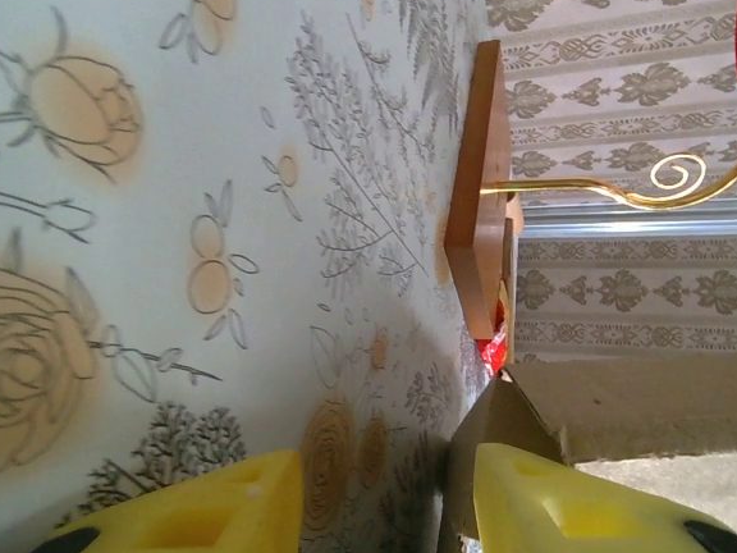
Which one is closer up, the spot at pixel (476, 78) or the spot at pixel (436, 247)? Answer: the spot at pixel (436, 247)
whether the spot at pixel (561, 279) is farther from the viewer than the spot at pixel (62, 412) Answer: yes
Please estimate how far the spot at pixel (476, 78) lies from the spot at pixel (561, 279). Give it in cm. A rough figure will do. Answer: ~50 cm
Please tell me whether the spot at pixel (88, 292) or the spot at pixel (430, 439) is farther from the camera. Answer: the spot at pixel (430, 439)
Give the depth of the spot at pixel (110, 357) relative to the camera. Give it in cm. A rough figure will do. Answer: ~8 cm
